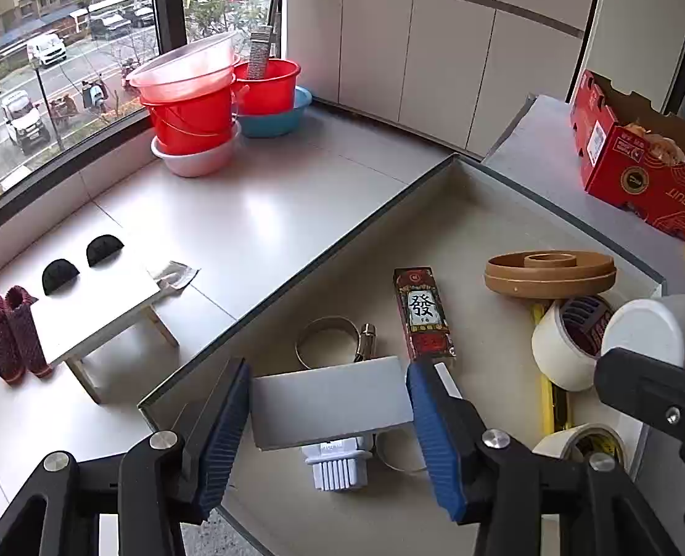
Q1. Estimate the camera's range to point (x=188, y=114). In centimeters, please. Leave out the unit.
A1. 104.3

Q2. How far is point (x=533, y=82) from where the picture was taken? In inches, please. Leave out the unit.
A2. 38.2

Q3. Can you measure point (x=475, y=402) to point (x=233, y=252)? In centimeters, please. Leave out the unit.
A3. 90.0

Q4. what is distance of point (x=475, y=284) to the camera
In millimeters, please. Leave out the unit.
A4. 240

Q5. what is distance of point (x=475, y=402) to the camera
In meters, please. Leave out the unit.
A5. 0.185

